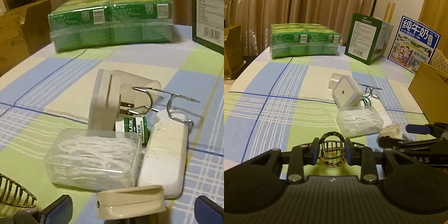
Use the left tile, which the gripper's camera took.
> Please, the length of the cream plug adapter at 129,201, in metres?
0.048 m
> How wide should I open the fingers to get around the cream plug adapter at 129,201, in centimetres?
2.0 cm
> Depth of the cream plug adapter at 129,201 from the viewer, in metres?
0.151 m
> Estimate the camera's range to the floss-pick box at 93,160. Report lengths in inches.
8.0 in
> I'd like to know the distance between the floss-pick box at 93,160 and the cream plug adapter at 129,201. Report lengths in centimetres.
6.7 cm
